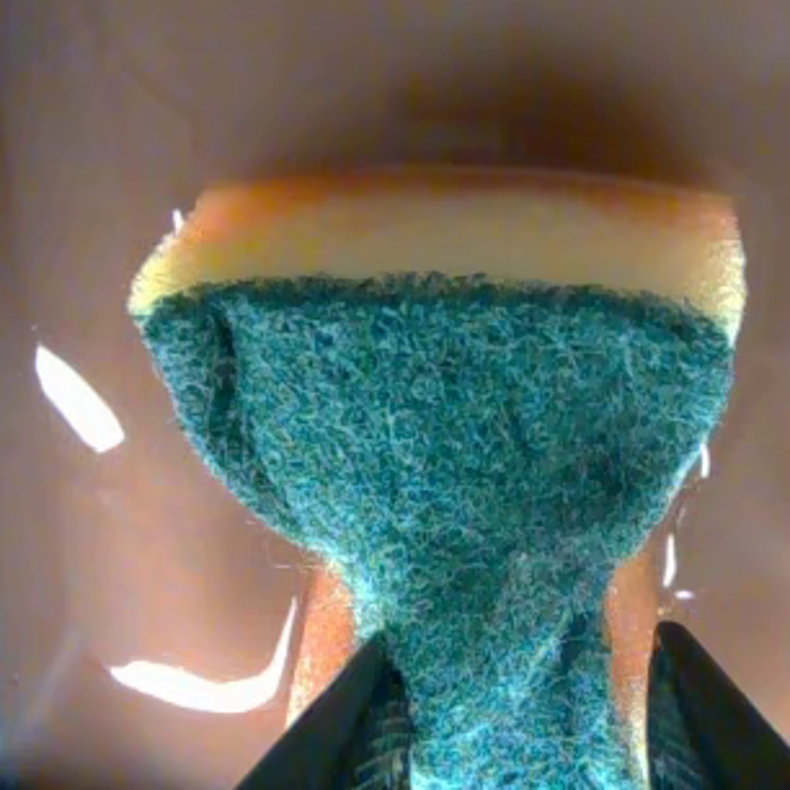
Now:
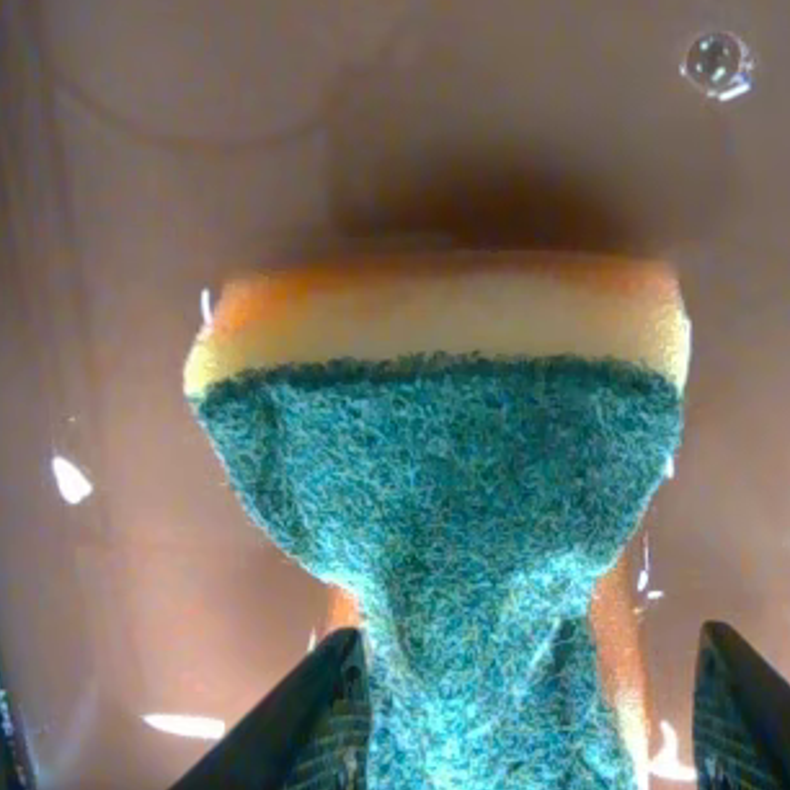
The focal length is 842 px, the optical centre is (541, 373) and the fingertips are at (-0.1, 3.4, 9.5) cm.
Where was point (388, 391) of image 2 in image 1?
[366, 315]
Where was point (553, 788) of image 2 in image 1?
out of view
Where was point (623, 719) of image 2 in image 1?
[636, 734]
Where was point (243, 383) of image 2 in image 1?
[197, 299]
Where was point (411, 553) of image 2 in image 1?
[388, 520]
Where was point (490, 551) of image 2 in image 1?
[487, 525]
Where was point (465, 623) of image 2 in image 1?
[453, 609]
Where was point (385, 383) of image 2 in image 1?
[364, 305]
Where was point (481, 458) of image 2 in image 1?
[478, 407]
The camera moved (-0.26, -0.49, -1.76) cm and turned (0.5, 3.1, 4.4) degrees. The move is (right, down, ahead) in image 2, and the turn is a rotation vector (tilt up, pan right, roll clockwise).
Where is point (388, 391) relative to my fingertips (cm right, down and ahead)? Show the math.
In image 1: (366, 315)
Lens distortion: small
Corrected for the turn = (366, 315) rotated by (-0.5, -3.1, -4.4) degrees = (314, 337)
Disparity in x = 314 − 388 = -74 px
Pixels from centre = 314 − 541 = -227 px
Depth = (focal length × move right − pixels from centre × move ahead) ÷ disparity = (842 × (-0.26) − (-227) × (-1.76)) ÷ (-74) = (-218.92 − 399.52) ÷ (-74) = -618.44 ÷ (-74) = 8.4 cm
Right of the camera = (x − centre x) × depth ÷ focal length = (388 − 541) × 8.4 ÷ 842 = -1.5 cm
Down from the camera = (y − centre y) × depth ÷ focal length = (391 − 373) × 8.4 ÷ 842 = 0.2 cm
Offset = (right, down, depth) − fingertips = (-1.5, 0.2, 8.4) − (-0.1, 3.4, 9.5) = (-1.4, -3.2, -1.1) cm
Between the fingers? no
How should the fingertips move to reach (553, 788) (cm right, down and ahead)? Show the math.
In image 1: out of view, so can't triangulate
Depth ≈ 11.6 cm
Right of the camera = (x − centre x) × depth ÷ focal length = (553 − 541) × 11.6 ÷ 842 = 0.2 cm
Down from the camera = (y − centre y) × depth ÷ focal length = (788 − 373) × 11.6 ÷ 842 = 5.7 cm
Offset = (right, down, depth) − fingertips = (0.2, 5.7, 11.6) − (-0.1, 3.4, 9.5) = (0.3, 2.3, 2.1) cm
Between the fingers? no
